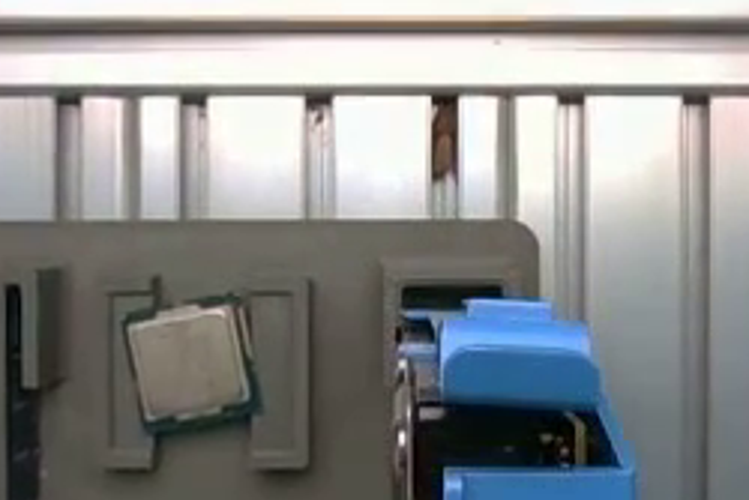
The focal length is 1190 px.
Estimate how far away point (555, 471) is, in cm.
11.6
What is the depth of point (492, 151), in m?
0.375
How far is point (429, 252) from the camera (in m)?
0.364
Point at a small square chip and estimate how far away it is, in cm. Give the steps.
Location: (187, 351)
Endpoints: (182, 307), (205, 425)
Size in pixels = sqrt((205 - 182)^2 + (425 - 307)^2) = 120 px
Actual size: about 3.6 cm
Distance from the camera = focal length * actual size / size in pixels = 1190 * 3.6 / 120 = 35.7 cm
